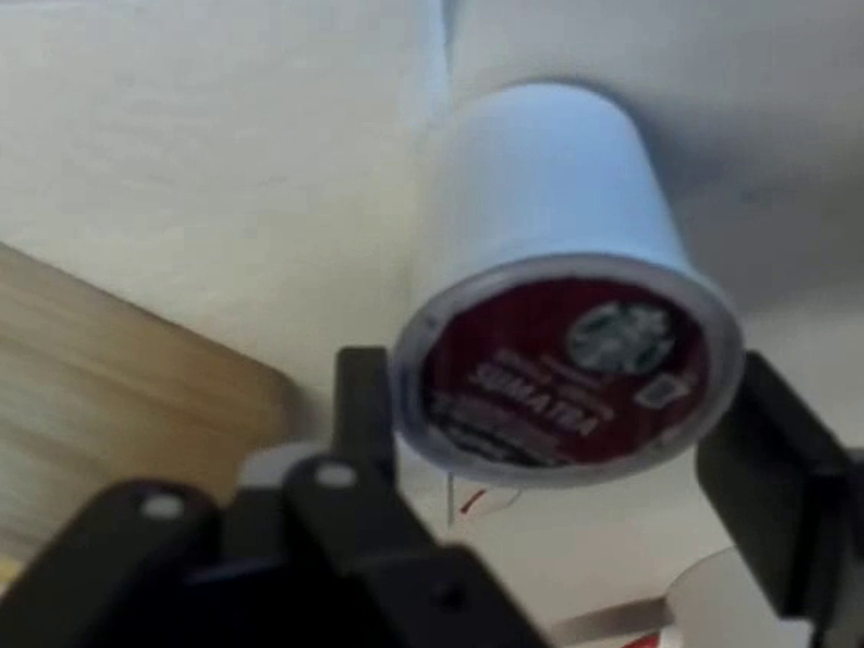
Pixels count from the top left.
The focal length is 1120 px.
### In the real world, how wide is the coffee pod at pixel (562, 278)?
4.3 centimeters

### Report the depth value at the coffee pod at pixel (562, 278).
14.0 centimeters

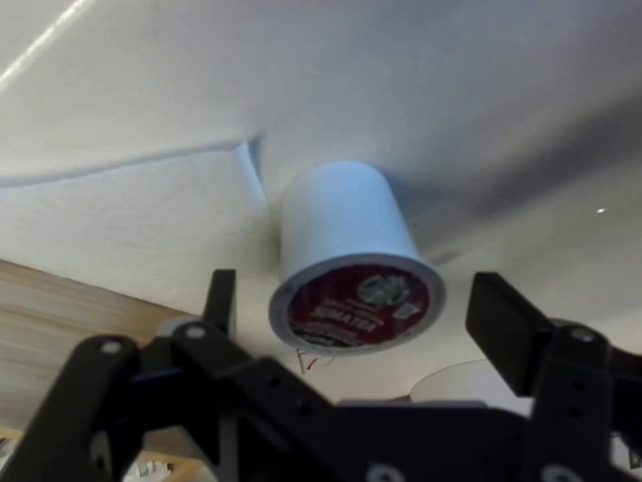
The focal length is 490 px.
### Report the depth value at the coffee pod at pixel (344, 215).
13.4 centimeters

